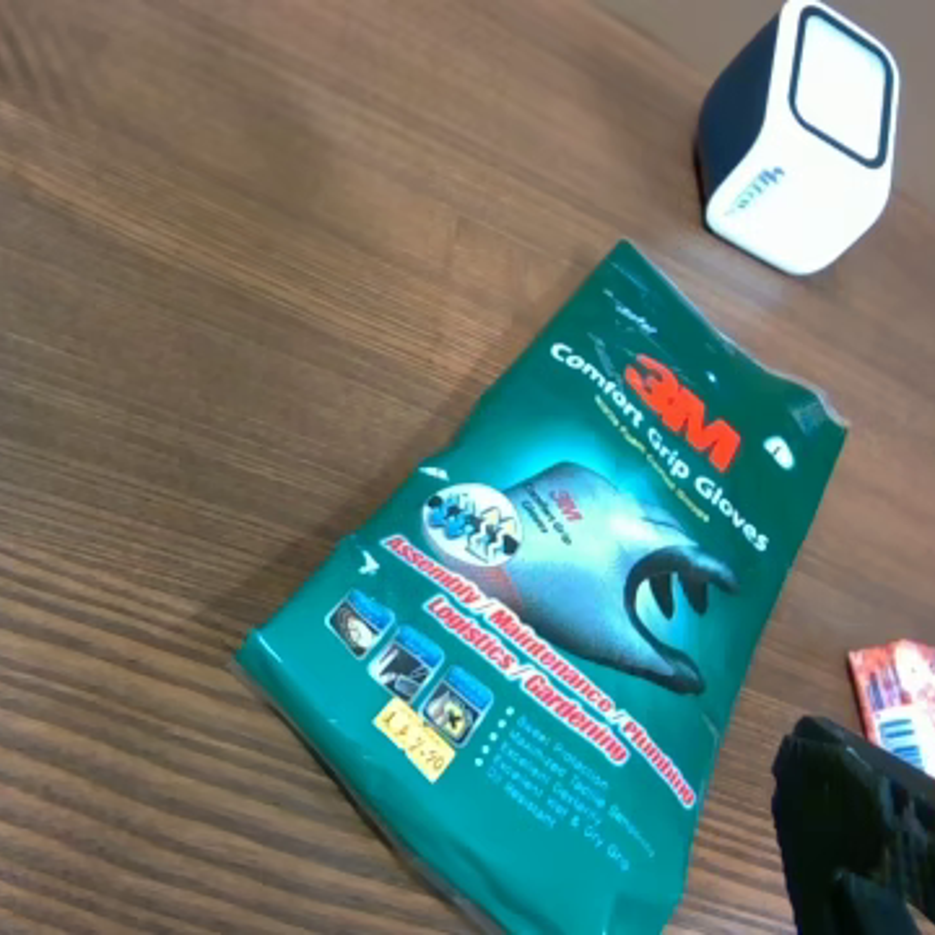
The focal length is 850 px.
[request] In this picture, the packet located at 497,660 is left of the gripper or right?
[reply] right
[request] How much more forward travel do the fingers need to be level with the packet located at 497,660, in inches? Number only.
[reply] 4.6
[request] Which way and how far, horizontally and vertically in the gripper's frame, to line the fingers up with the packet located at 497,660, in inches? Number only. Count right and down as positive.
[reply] [1.7, 3.1]
